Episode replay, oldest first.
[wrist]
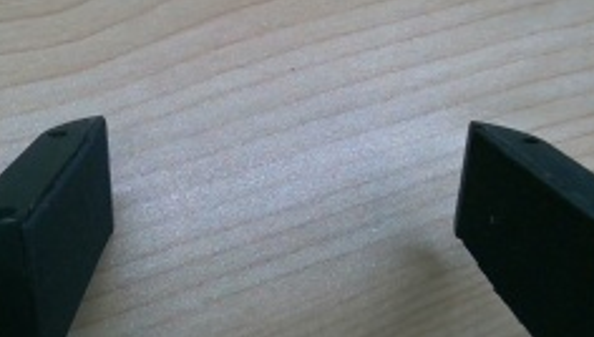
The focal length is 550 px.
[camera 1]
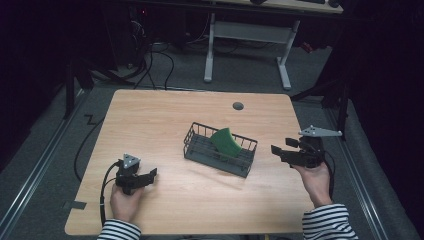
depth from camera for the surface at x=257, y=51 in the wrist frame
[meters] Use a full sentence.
The photo places the surface at x=257, y=51 in the wrist frame at a depth of 0.131 metres.
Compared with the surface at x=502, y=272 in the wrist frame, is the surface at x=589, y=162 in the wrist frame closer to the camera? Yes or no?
No
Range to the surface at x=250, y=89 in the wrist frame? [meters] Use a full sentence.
Looking through the camera, the surface at x=250, y=89 in the wrist frame is about 0.126 metres away.
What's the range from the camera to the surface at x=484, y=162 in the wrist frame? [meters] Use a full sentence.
The camera sees the surface at x=484, y=162 in the wrist frame at a depth of 0.086 metres.
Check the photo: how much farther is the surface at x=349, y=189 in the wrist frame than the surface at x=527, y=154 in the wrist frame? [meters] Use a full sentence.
The front-to-back separation from the surface at x=527, y=154 in the wrist frame back to the surface at x=349, y=189 in the wrist frame is 0.039 metres.
